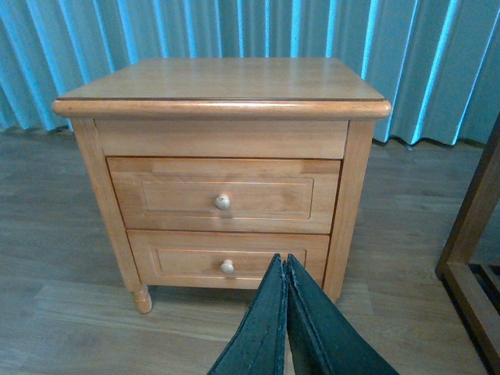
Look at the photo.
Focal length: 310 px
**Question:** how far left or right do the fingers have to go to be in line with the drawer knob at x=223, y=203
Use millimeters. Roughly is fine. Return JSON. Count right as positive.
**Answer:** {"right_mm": -53}

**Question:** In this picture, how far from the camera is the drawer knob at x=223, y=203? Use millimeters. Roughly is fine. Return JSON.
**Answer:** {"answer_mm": 496}

